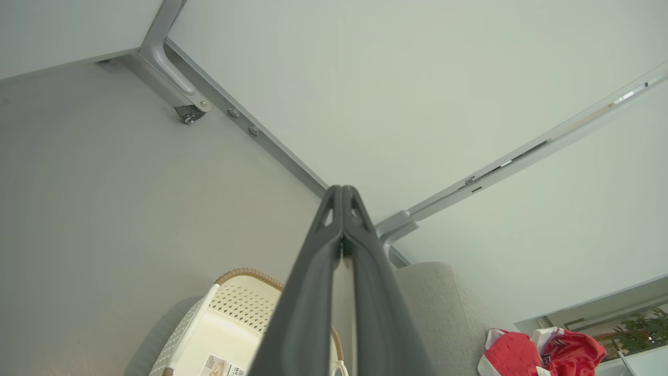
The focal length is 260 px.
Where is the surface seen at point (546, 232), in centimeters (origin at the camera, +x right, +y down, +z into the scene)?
(80.7, 19.9, 95.0)

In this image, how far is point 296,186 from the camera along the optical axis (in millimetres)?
911

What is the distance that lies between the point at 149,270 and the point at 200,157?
0.311 metres

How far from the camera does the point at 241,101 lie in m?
0.774

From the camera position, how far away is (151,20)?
1.785 feet

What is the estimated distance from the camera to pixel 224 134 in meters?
0.778

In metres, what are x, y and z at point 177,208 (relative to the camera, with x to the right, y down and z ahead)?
(-0.343, 0.061, 0.554)

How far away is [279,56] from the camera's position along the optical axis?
0.690m

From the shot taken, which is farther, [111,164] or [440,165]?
[440,165]

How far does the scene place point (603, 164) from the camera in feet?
2.531

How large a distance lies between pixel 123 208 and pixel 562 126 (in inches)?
44.08

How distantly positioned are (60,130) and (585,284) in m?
1.854

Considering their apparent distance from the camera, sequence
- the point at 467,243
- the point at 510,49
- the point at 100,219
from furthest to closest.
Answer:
the point at 467,243 > the point at 510,49 > the point at 100,219

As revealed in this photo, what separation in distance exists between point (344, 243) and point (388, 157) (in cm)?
78.1

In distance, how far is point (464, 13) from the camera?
1.949 ft

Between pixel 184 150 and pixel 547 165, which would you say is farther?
pixel 547 165

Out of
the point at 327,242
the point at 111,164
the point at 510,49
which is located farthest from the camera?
the point at 510,49

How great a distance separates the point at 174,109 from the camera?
685 millimetres

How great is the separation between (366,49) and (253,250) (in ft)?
1.937

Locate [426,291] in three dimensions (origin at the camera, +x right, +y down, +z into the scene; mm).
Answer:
(244, 292, 669)

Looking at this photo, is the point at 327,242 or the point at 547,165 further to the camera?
the point at 547,165

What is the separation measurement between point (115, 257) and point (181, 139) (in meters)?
0.330

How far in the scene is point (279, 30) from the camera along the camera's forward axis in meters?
0.653
